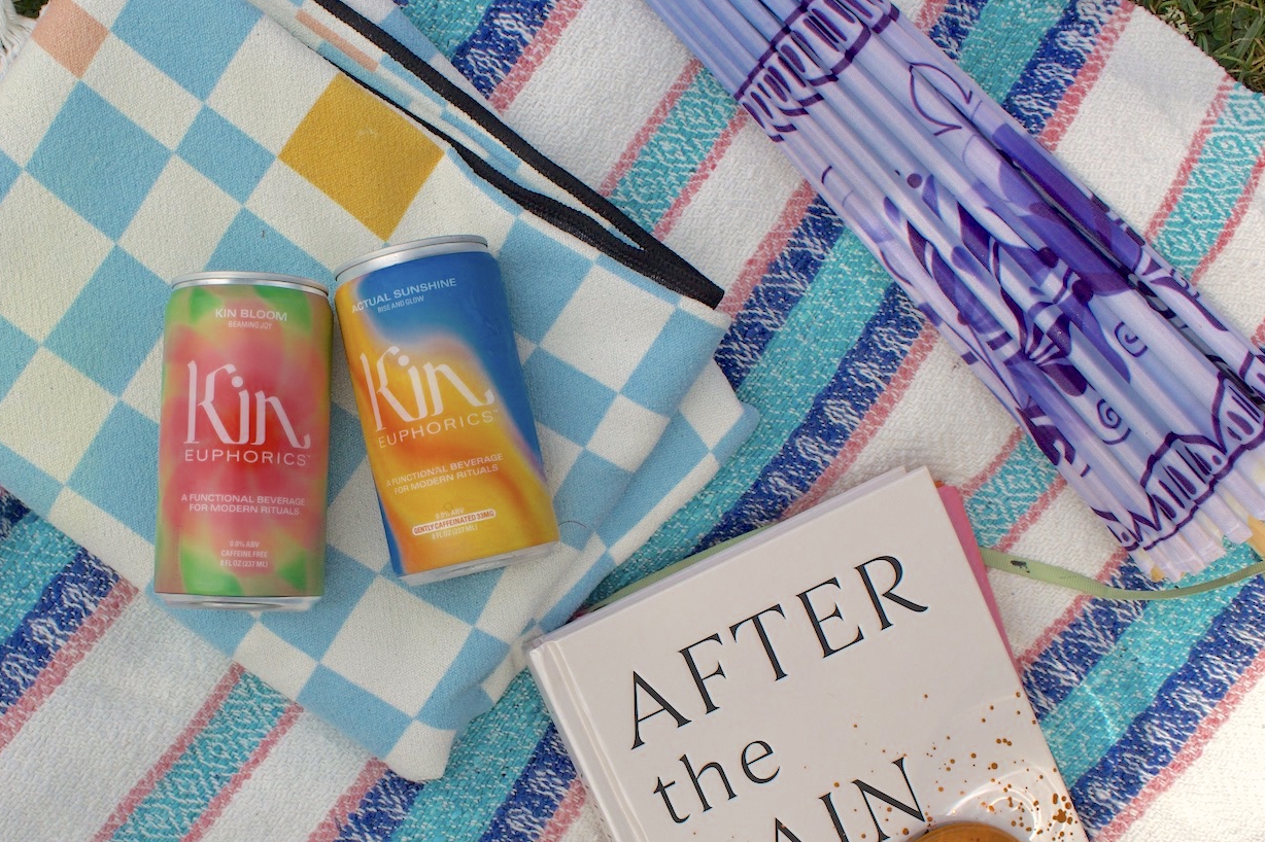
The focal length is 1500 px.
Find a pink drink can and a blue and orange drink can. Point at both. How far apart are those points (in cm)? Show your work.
Pink drink can: pixel (243, 443), depth ≈ 48.8 cm
Blue and orange drink can: pixel (445, 410), depth ≈ 48.9 cm
Gap in the image plane ≈ 6.7 cm
Depth gap = 48.9 - 48.8 = 0.1 cm
Straight-line distance = √(gap in the image plane² + depth gap²) = √(6.7² + 0.1²) = 6.7 cm
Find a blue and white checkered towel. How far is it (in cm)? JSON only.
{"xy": [283, 187], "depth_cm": 54.0}
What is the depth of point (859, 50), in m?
0.535
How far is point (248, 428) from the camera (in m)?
0.488
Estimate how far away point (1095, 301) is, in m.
0.528
